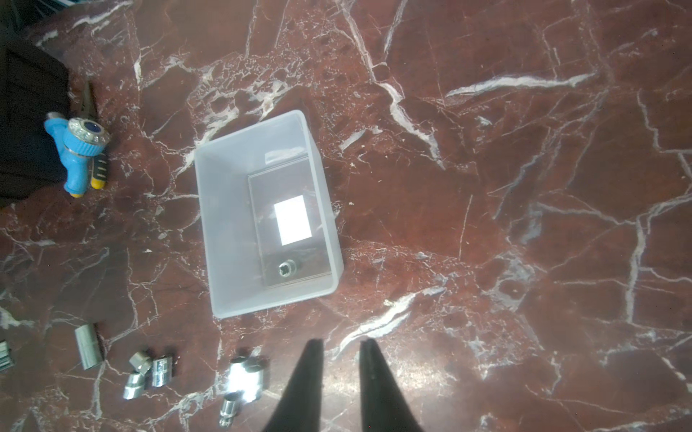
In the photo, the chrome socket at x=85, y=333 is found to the left of the gripper.
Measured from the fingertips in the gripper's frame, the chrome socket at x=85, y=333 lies 0.31 m to the left, 0.17 m down and 0.14 m forward.
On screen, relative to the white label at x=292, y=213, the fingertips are lower.
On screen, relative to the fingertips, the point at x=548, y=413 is lower.
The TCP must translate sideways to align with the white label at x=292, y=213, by 0.06 m to the left.
